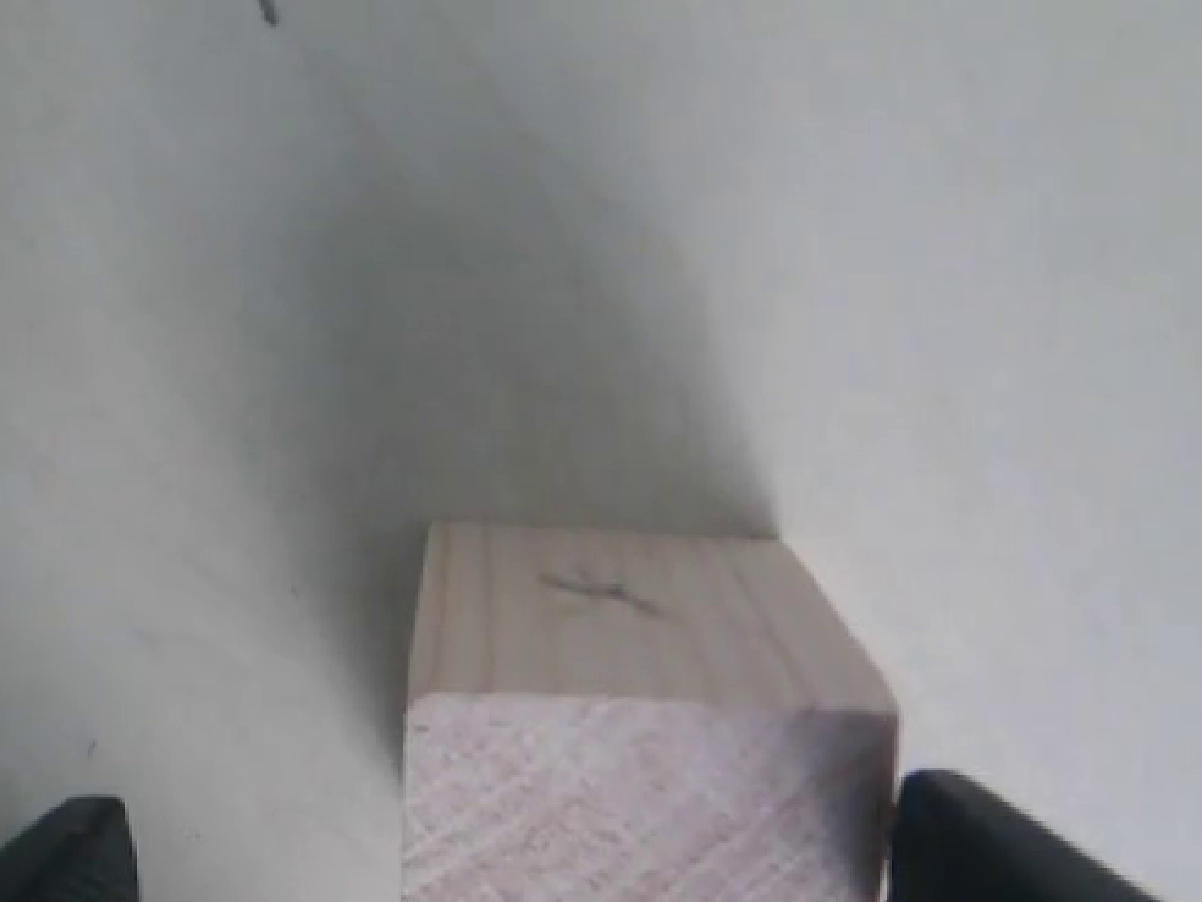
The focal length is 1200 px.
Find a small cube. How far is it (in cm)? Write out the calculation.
Location: (643, 829)
Opposite edges: (403, 799), (887, 836)
Span in the image = sqrt((887 - 403)^2 + (836 - 799)^2) = 485 px
Actual span ≈ 4.9 cm
Distance from the camera = focal length * actual span / span in the image = 1200 * 4.9 / 485 = 12.1 cm
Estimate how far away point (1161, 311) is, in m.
0.16
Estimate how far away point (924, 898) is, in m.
0.11
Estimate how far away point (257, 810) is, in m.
0.18
